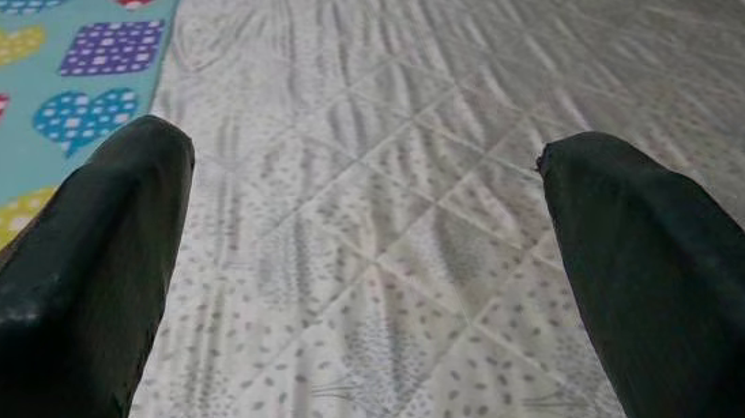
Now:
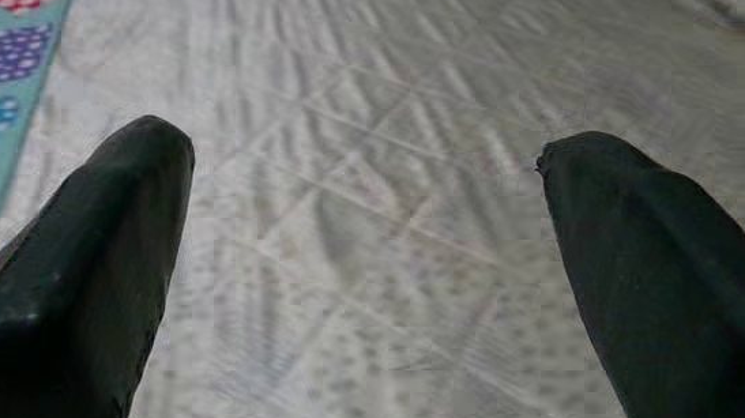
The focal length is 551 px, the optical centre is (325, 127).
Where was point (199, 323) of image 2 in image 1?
[328, 331]
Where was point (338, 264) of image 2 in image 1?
[462, 287]
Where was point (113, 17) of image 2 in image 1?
[221, 17]
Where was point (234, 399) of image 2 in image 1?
[367, 412]
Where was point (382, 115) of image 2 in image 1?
[497, 138]
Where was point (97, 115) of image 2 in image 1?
[212, 113]
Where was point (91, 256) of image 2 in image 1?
on the gripper
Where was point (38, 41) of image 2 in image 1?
[151, 36]
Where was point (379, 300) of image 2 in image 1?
[506, 327]
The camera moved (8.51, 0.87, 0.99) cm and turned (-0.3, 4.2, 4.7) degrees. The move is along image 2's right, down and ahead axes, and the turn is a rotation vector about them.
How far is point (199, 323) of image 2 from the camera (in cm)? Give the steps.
Match in image 1: (328, 331)
Lens distortion: small
Corrected for the turn = (328, 331) rotated by (0.3, -4.2, -4.7) degrees = (304, 329)
Disparity in x = 304 - 199 = 105 px
Pixels from centre = 304 - 325 = -21 px
Depth = (focal length · move right - pixels from centre · move ahead) / disparity = (551 · 8.51 - (-21) · 0.99) / 105 = (4689.01 - (-20.79)) / 105 = 4709.8 / 105 = 44.9 cm
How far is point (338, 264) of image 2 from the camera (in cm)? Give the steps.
Match in image 1: (462, 287)
Lens distortion: small
Corrected for the turn = (462, 287) rotated by (0.3, -4.2, -4.7) degrees = (432, 271)
Disparity in x = 432 - 338 = 94 px
Pixels from centre = 432 - 325 = 107 px
Depth = (focal length · move right - pixels from centre · move ahead) / disparity = (551 · 8.51 - 107 · 0.99) / 94 = (4689.01 - 105.93) / 94 = 4583.08 / 94 = 48.8 cm
